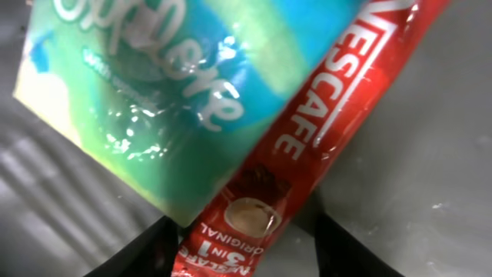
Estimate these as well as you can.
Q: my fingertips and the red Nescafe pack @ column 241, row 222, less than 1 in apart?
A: Yes
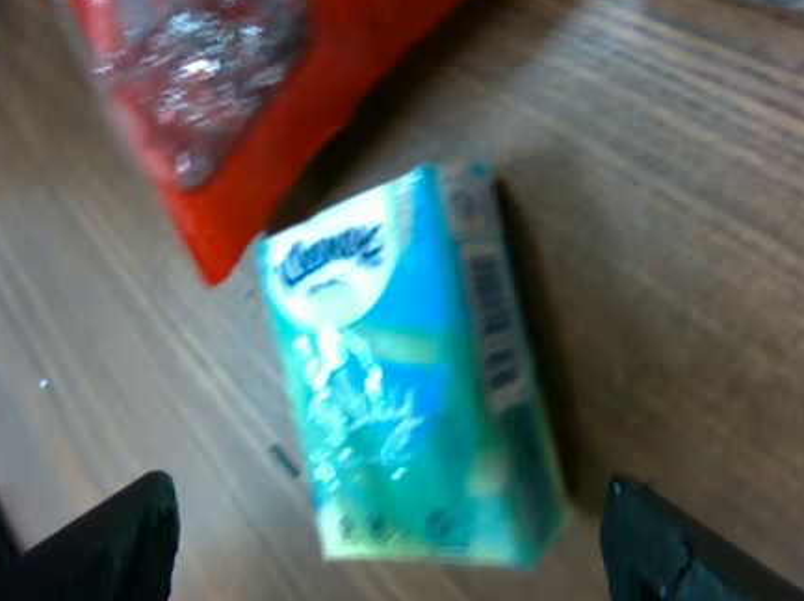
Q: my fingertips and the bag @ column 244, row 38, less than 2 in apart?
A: No
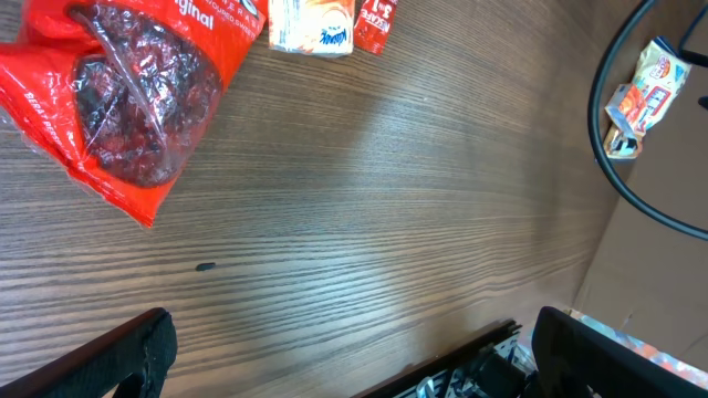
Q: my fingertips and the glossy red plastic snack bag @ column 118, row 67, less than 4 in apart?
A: No
